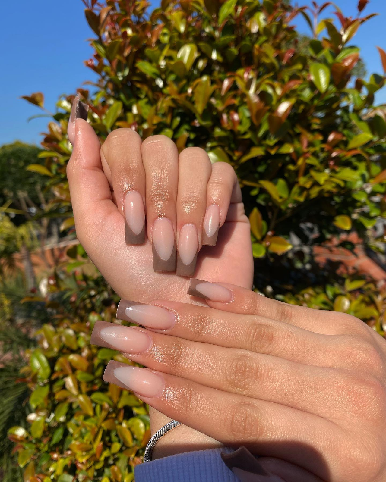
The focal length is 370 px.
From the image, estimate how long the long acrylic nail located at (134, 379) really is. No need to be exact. 2 cm
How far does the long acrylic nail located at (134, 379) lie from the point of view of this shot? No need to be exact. 13 cm
